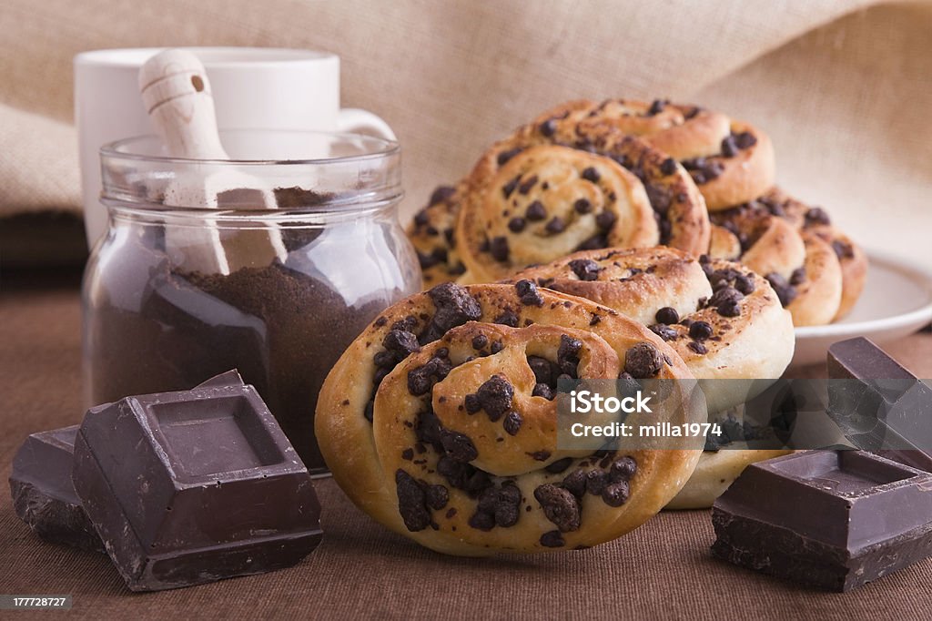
the glass jar distance from lens:
0.51 m.
camera range to the white ceramic cup:
0.60 m.
point 468,439 depth value:
0.45 m.
depth reading for the wooden scoop:
0.53 m.
the chocolate chip bun at 491,421 distance from lens:
0.44 m.
